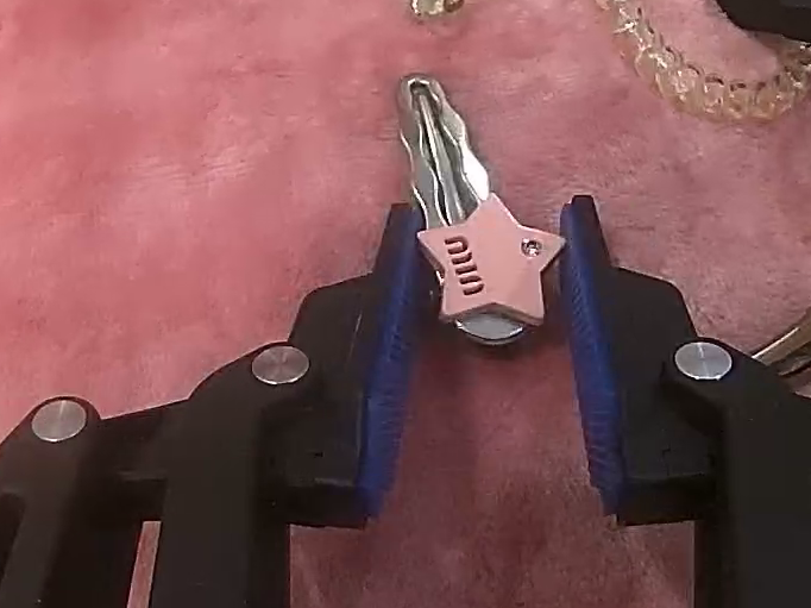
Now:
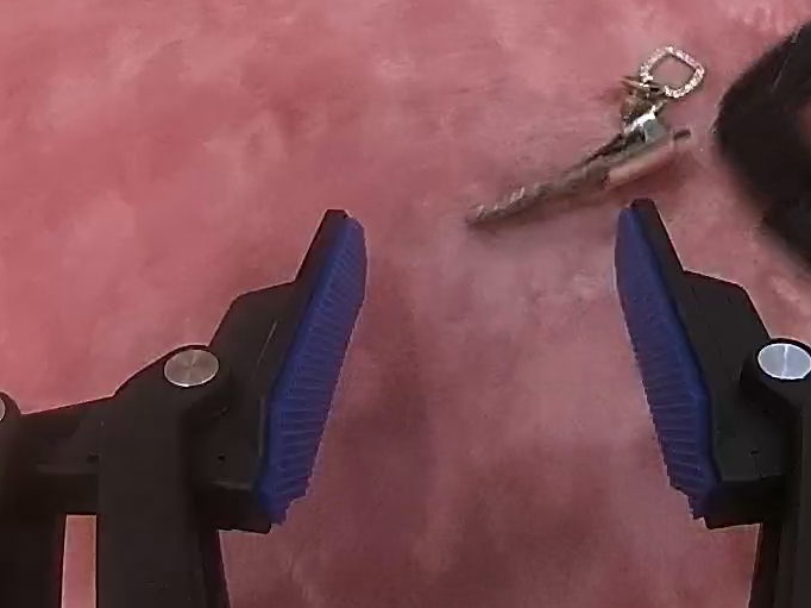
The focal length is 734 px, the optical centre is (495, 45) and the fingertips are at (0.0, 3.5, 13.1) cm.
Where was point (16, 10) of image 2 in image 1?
[97, 69]
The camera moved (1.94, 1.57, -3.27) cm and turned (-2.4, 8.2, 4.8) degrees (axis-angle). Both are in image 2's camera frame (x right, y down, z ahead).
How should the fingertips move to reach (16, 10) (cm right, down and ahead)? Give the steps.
Match in image 1: (97, 69)
Lens distortion: too large to triangulate
Estimated depth ≈ 15.6 cm
Right of the camera ≈ -12.1 cm
Down from the camera ≈ -0.9 cm
Offset = (right, down, depth) - fingertips = (-12.1, -0.9, 15.6) - (0.0, 3.5, 13.1) = (-12.1, -4.4, 2.5) cm
Between the fingers? no
